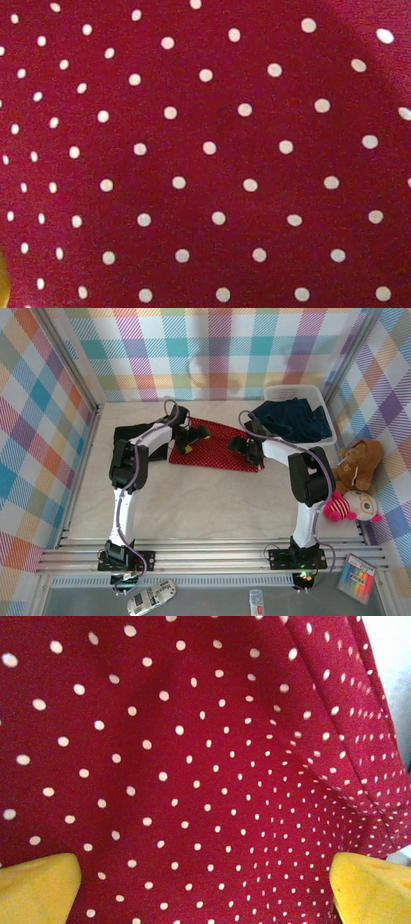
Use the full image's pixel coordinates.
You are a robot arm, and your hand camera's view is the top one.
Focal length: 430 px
how should the end effector move to reach the dotted cloth at (229, 124), relative to itself
Answer in meters. Answer in JSON. Use signs: + is right and down and forward. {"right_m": 0.003, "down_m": -0.019, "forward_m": 0.029}
